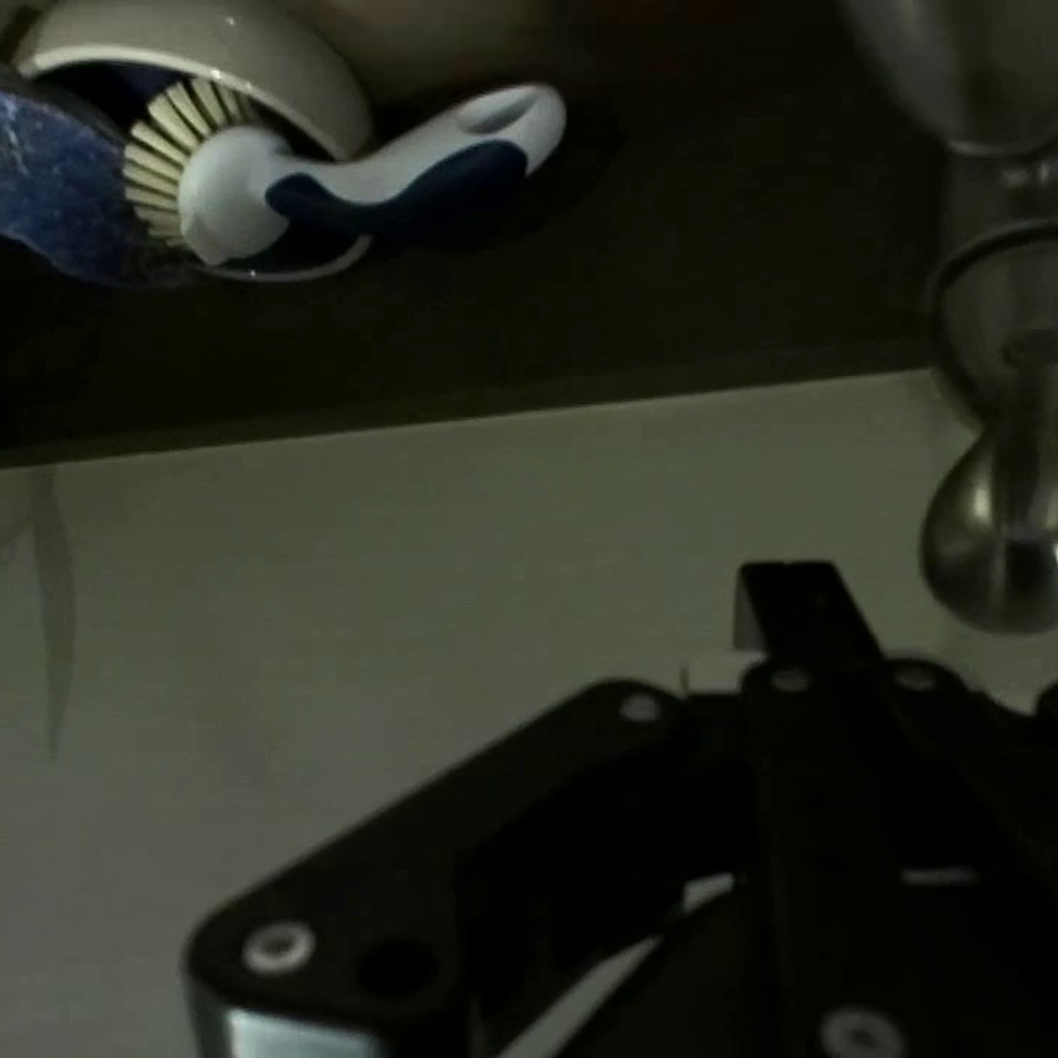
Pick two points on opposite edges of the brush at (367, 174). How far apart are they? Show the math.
Actual size ≈ 14.0 cm
Endpoints: (124, 171), (526, 176)
Apparent size = √((526 - 124)² + (176 - 171)²) = 402 px
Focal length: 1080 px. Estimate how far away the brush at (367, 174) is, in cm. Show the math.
Distance from the camera = focal length · actual size / apparent size = 1080 · 14.0 / 402 = 37.6 cm
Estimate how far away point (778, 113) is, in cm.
37.4
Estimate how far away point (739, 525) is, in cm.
35.9
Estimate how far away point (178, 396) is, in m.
0.473
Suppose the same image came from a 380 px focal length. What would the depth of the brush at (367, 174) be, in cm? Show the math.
Distance from the camera = focal length · actual size / apparent size = 380 · 14.0 / 402 = 13.2 cm
